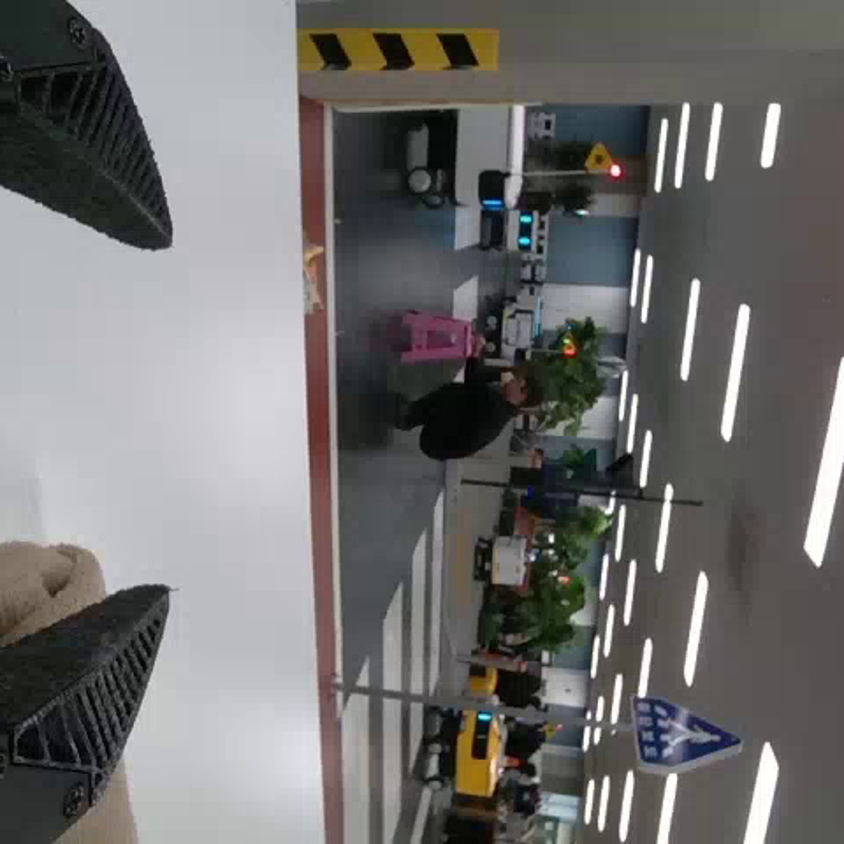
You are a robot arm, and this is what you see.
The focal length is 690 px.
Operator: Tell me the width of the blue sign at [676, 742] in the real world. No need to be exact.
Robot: Something like 0.5 m.
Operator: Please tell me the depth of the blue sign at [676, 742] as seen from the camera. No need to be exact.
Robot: That's 3.2 m.
